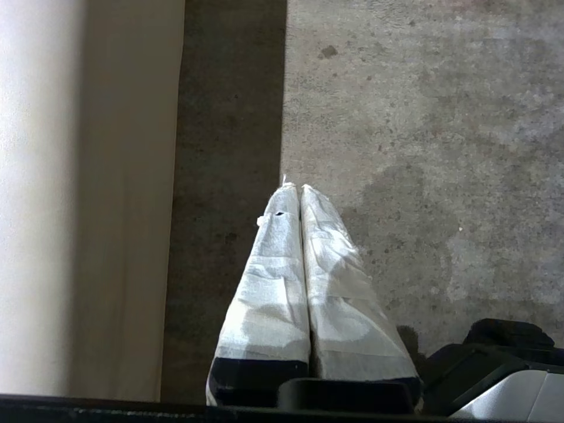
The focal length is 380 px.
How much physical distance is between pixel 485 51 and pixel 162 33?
0.526m

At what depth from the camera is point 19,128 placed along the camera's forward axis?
0.168m

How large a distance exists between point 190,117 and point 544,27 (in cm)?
57.9

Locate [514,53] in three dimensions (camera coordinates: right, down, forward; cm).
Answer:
(36.7, -25.0, 62.7)

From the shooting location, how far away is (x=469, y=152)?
2.017 ft

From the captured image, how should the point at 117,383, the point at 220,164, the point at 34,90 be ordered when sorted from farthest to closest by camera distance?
the point at 220,164 > the point at 117,383 > the point at 34,90

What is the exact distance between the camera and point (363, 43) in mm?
618

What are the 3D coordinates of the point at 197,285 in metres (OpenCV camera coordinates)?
(-0.133, 0.115, 0.586)

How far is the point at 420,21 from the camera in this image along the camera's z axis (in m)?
0.623

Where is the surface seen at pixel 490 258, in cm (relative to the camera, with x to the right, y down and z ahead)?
(32.1, 7.4, 60.7)

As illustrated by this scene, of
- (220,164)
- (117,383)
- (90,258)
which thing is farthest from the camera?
(220,164)

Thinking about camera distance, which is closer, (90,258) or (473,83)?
(90,258)

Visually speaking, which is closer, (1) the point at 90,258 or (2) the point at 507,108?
(1) the point at 90,258

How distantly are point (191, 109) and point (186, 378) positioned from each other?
41.9 centimetres

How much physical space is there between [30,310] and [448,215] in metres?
0.578

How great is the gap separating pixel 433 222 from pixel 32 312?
560mm

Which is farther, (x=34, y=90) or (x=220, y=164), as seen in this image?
(x=220, y=164)

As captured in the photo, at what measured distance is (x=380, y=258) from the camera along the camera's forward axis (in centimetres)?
60.1

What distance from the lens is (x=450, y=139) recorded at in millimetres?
615

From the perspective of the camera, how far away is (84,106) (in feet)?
0.616

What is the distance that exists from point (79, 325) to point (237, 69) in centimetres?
50.7

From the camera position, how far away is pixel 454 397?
14.18 inches

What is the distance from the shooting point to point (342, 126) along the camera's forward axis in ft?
1.998
